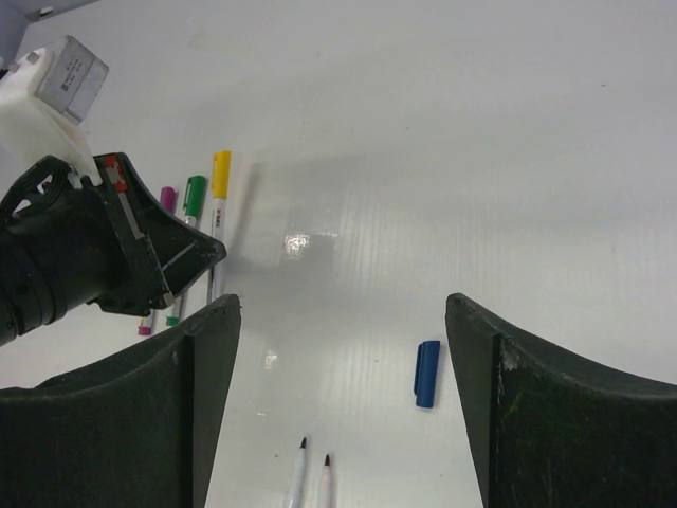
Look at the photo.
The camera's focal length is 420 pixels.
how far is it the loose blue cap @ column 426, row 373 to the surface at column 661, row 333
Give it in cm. 13.0 cm
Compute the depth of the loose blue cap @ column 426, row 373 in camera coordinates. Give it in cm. 25.8 cm
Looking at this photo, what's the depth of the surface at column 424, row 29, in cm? 34.1 cm
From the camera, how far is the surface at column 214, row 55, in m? 0.440 m
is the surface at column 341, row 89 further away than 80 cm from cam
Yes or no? No
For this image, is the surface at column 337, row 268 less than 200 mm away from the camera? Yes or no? No
